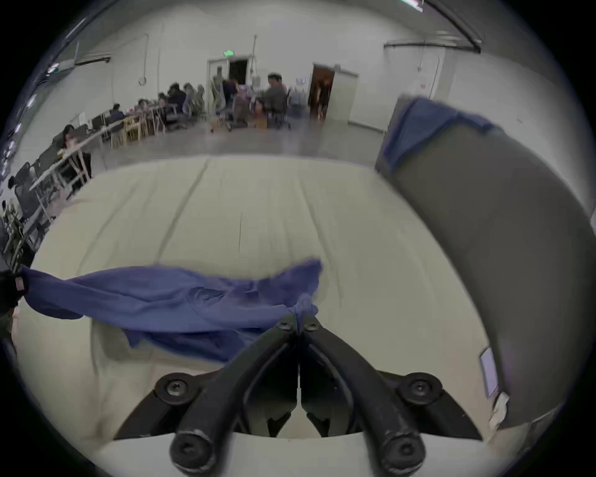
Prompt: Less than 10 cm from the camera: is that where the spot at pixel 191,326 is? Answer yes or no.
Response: no

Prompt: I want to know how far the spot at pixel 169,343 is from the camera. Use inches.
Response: 7.9 in

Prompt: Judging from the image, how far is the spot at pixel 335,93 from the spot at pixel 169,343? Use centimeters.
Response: 734.7 cm

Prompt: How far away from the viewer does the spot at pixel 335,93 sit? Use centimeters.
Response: 488.0 cm

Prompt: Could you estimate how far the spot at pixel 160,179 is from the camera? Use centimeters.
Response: 60.4 cm

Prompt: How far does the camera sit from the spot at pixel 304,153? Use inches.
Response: 97.1 in

